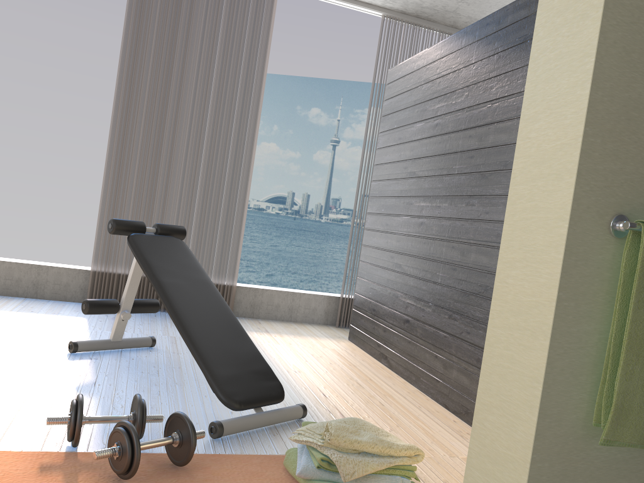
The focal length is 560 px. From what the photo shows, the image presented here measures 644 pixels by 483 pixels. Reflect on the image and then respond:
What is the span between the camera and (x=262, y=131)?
3522 centimetres

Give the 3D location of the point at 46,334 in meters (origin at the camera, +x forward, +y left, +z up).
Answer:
(3.27, 1.61, -0.54)

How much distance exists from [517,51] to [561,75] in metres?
1.82

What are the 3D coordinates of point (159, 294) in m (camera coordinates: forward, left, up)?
(2.56, 0.75, -0.24)

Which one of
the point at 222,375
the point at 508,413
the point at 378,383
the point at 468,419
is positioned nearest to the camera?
the point at 508,413

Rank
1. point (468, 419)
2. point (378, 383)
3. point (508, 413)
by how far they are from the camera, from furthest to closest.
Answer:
1. point (378, 383)
2. point (468, 419)
3. point (508, 413)

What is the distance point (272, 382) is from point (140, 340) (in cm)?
114

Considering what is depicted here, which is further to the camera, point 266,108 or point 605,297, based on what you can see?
point 266,108

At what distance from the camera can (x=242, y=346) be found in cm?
255

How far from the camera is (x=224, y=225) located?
4.52m

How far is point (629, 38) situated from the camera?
3.46 feet

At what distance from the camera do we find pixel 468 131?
310cm

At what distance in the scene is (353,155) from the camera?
3395 cm

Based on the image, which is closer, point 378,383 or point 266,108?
point 378,383

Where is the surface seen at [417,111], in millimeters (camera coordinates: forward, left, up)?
(3756, -642, 875)

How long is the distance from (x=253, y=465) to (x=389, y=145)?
8.98 ft

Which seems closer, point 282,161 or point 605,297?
point 605,297

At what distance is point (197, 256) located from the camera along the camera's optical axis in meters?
4.47

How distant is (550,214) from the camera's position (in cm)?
109

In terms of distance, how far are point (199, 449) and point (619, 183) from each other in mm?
1640

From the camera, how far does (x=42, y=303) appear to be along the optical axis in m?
4.09

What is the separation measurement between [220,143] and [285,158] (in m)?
30.8

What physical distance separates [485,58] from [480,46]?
0.10m
